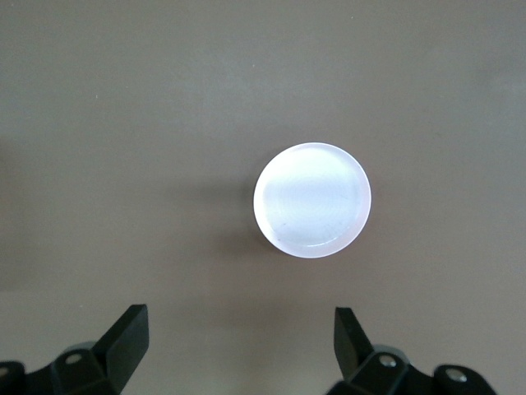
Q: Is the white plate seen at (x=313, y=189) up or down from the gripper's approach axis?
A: up
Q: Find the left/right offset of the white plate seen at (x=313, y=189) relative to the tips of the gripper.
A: right 9.2 cm
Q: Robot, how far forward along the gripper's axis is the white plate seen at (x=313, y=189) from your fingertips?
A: about 35.4 cm
